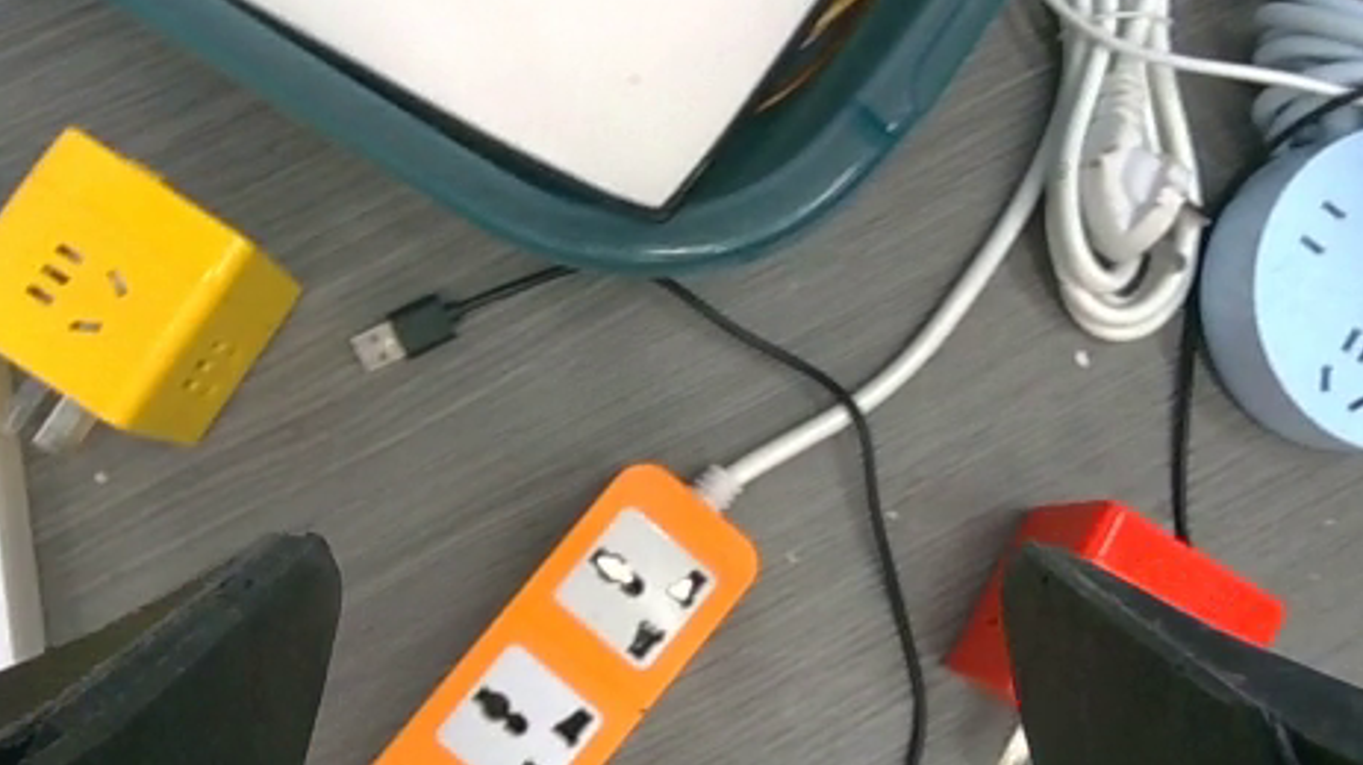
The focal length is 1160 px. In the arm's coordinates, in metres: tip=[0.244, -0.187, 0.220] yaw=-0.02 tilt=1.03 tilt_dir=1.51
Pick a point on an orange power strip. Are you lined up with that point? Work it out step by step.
Orange power strip: pixel (519, 745)
Spot straight below the gripper: (633, 582)
Offset right in the image ~ -0.031 m
Offset up in the image ~ -0.045 m
Image right, in the arm's axes = (cos(yaw), sin(yaw)) = (cos(-0.02), sin(-0.02)) = (1.000, -0.020)
Image up, in the arm's axes = (-sin(yaw), cos(yaw)) = (0.020, 1.000)
Move = offset right * image right + offset up * image up = -0.031 * (1.000, -0.020) + (-0.045) * (0.020, 1.000) = (-0.032, -0.044) m
New position = tip + move = (0.244, -0.187) + (-0.032, -0.044) = (0.212, -0.231) m
Distance to move = sqrt((-0.032)**2 + (-0.044)**2) = 0.054 m
Lined up (within 0.02 m)? 0.054 >= 0.02, so no
